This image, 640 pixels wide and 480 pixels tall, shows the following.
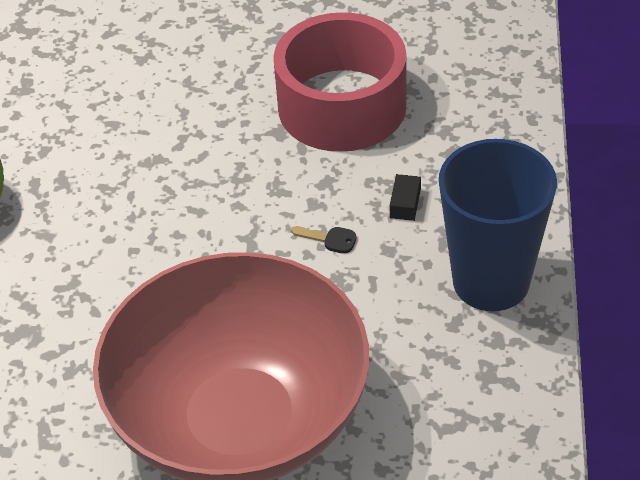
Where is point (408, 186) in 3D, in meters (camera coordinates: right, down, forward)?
(0.059, -0.036, 0.991)

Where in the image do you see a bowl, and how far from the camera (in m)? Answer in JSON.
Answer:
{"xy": [231, 367], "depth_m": 0.909}

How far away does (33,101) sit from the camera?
1.083 meters

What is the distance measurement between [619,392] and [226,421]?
1119 mm

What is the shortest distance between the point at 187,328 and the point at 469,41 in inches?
13.39

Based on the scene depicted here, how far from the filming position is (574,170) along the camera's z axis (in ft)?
7.128

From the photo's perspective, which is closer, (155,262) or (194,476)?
(194,476)

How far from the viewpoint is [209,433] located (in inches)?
34.57

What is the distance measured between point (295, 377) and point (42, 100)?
32.1 centimetres

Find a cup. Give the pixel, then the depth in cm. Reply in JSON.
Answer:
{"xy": [495, 193], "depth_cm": 92.8}

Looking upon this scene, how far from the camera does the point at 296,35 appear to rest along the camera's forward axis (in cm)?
104.5

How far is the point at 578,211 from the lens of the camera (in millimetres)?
2119

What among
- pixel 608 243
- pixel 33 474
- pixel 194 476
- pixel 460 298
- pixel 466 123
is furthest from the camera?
pixel 608 243

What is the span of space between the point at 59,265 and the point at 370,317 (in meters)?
0.209

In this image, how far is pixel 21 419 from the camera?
35.27 inches

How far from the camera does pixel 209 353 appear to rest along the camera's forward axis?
2.995 ft

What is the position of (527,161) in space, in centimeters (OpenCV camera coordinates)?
(12.6, -4.8, 90.2)

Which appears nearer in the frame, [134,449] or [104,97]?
[134,449]

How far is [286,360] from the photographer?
35.72 inches
